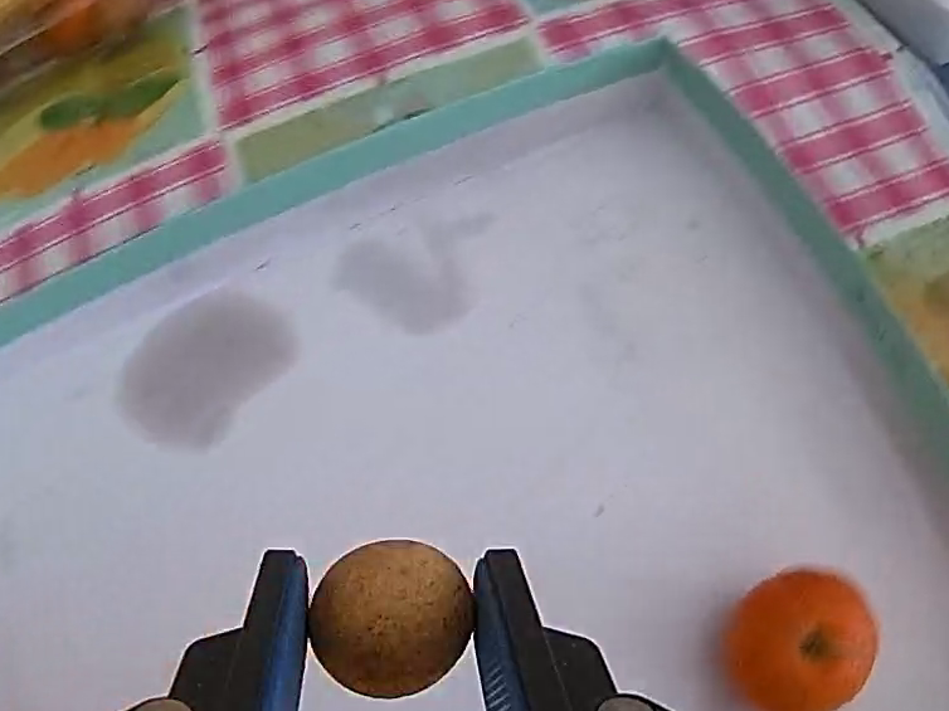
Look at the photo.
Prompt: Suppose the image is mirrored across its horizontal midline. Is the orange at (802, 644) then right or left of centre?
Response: right

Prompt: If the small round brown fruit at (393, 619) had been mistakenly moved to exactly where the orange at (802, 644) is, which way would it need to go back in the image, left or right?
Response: left

